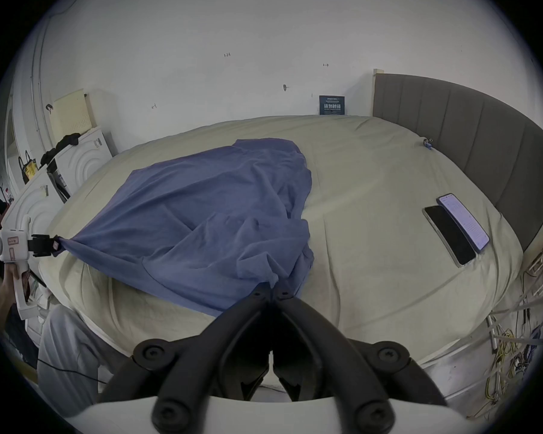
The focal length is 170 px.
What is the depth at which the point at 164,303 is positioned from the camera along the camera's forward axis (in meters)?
0.190

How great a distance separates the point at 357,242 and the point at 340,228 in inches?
1.43

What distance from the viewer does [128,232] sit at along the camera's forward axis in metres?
0.263

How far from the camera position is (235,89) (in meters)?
0.886

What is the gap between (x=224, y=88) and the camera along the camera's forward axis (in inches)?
34.50

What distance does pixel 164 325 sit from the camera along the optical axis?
6.59 inches

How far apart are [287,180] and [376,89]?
0.999 metres

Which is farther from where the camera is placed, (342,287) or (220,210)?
(220,210)

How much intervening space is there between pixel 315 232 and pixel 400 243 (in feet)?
0.465

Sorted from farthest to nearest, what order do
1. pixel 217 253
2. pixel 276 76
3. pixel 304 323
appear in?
1. pixel 276 76
2. pixel 217 253
3. pixel 304 323

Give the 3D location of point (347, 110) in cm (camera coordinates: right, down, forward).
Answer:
(51.7, -72.7, 94.1)

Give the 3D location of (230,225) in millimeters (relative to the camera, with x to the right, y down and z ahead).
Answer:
(-63, 14, 259)

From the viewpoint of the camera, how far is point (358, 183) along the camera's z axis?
32.8 cm

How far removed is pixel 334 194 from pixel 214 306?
0.907 feet

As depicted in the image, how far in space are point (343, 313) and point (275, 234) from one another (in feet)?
0.448

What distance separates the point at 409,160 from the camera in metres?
0.367

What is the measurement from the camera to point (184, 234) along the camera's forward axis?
0.266 metres

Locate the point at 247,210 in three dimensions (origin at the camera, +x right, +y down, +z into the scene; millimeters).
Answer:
(-42, -11, 288)

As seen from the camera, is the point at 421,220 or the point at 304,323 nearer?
the point at 304,323

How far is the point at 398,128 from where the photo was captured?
1.785ft

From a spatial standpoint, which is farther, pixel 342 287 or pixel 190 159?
pixel 190 159

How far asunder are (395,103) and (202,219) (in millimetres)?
989

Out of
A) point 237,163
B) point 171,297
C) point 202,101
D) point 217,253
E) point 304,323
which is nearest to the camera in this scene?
point 304,323
